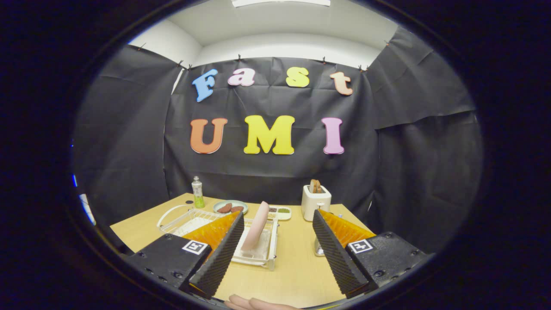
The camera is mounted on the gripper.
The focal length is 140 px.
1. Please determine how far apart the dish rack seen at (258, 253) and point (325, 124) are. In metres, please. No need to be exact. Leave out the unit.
0.96
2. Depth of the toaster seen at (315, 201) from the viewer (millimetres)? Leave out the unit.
595
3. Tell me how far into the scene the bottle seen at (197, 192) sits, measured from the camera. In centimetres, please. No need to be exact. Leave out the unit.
64
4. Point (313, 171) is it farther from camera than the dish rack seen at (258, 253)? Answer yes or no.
yes
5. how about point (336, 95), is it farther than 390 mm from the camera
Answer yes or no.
yes
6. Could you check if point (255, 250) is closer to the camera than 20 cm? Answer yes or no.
no
